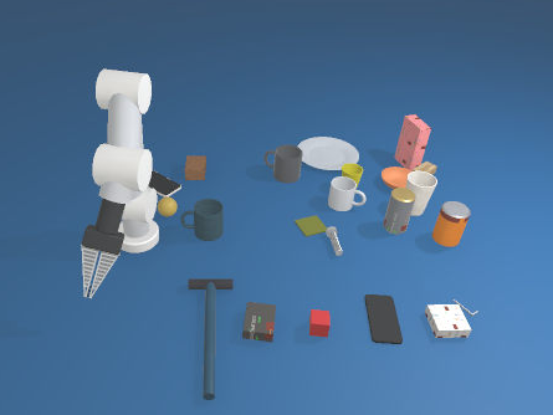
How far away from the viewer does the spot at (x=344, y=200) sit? Around 1.55 meters.
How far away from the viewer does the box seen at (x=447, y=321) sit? Around 1.23 meters.
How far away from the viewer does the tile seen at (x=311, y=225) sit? Around 1.51 meters.
